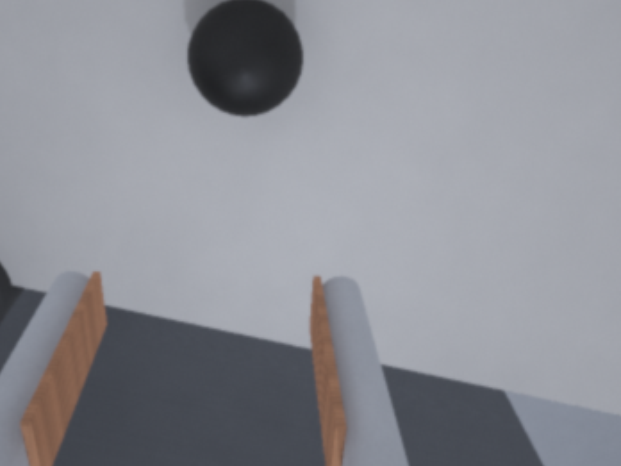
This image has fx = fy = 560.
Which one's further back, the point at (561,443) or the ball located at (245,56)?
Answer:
the point at (561,443)
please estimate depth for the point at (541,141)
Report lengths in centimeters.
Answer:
approx. 38.8 centimeters
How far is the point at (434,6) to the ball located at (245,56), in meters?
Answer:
approx. 0.133 meters
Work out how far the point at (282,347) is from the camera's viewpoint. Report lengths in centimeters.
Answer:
approx. 91.3 centimeters
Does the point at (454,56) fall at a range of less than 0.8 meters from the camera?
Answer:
yes
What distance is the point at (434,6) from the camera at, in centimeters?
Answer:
approx. 33.9 centimeters
